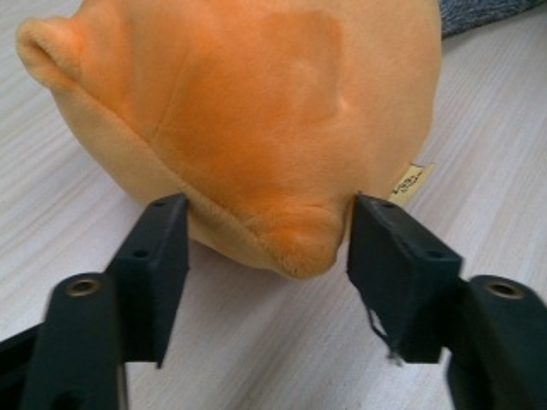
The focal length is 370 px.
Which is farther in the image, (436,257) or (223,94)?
(223,94)

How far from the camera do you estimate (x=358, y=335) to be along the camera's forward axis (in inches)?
5.82

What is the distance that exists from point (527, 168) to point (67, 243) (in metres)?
0.227

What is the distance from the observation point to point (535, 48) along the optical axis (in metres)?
0.256

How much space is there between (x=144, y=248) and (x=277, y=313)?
8.9 cm

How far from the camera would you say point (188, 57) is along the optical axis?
10.4 cm

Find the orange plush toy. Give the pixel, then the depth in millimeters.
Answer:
(245, 110), 108 millimeters

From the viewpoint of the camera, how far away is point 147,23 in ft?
0.338

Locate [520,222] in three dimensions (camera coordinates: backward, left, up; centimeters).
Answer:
(-18.2, -11.4, -0.8)

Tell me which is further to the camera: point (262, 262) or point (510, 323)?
point (262, 262)

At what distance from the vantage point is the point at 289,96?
11.0 centimetres

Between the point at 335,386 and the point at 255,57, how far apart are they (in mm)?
117

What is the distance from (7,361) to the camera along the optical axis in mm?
57

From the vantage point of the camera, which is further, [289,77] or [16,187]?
[16,187]

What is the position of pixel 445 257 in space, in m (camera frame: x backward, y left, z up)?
(-0.074, -0.033, -0.010)

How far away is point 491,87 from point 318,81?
0.557 feet

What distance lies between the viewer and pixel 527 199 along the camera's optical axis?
18.9 cm

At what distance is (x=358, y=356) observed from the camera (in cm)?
14.4
